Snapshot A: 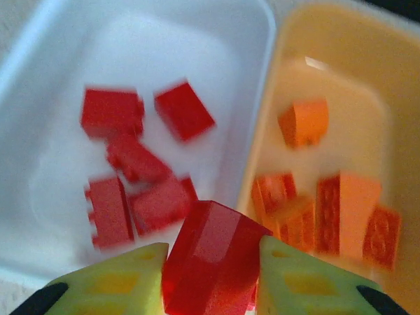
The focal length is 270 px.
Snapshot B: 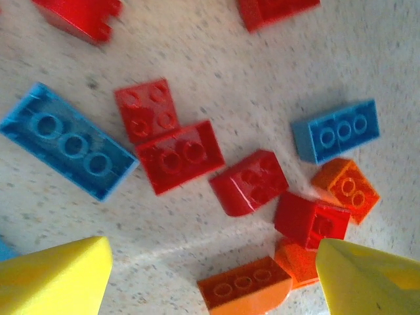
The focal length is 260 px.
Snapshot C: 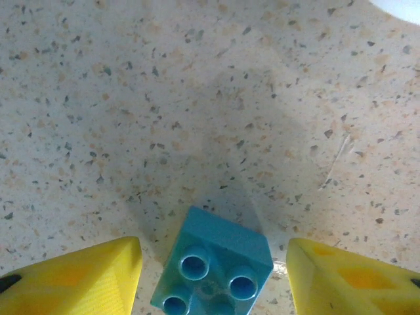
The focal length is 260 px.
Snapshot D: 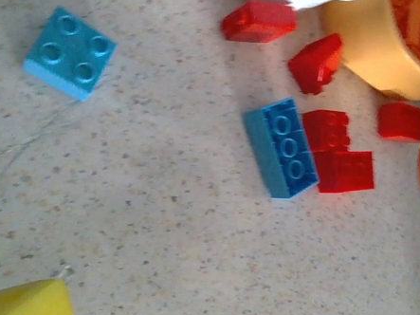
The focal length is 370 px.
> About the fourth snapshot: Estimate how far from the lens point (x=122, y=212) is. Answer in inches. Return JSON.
{"result_in": 8.3}
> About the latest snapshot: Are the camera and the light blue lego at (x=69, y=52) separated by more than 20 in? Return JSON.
{"result": false}
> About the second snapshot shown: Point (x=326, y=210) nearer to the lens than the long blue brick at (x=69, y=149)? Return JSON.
{"result": false}
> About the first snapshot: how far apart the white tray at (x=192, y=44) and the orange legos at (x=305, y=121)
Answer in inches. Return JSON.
{"result_in": 5.0}
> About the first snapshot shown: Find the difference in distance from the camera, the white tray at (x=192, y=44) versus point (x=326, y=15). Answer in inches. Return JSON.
{"result_in": 1.4}
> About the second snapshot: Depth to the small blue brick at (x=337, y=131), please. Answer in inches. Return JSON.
{"result_in": 7.4}
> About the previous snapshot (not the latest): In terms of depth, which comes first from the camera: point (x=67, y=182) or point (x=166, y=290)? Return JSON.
{"result": "point (x=166, y=290)"}
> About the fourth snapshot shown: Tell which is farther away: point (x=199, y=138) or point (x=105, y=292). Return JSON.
{"result": "point (x=199, y=138)"}
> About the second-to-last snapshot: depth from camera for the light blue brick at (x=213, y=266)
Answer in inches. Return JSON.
{"result_in": 3.1}
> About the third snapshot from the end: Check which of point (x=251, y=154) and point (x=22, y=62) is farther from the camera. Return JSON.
{"result": "point (x=251, y=154)"}
